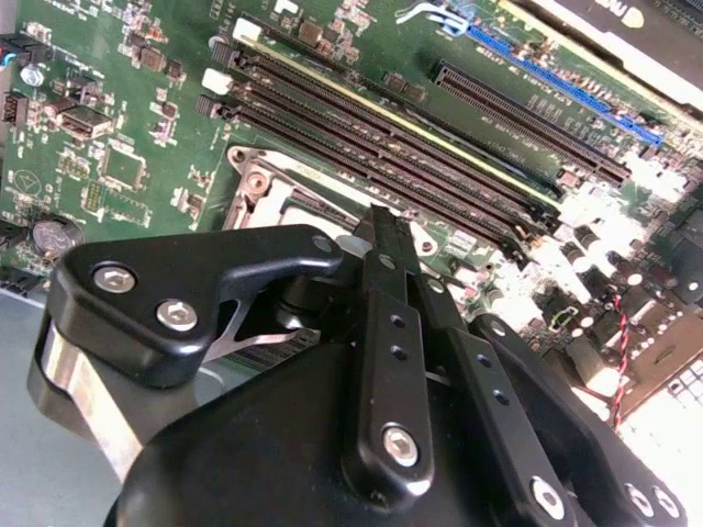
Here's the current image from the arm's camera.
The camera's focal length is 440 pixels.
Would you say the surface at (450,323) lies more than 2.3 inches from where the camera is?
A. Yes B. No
A
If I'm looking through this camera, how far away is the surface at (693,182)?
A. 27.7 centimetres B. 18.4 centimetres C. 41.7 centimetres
B
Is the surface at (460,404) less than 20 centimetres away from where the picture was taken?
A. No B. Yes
B
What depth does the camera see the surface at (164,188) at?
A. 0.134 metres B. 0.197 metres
B
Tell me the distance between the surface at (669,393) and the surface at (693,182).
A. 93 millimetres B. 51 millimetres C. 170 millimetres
A
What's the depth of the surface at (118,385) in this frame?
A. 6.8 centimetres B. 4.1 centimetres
A
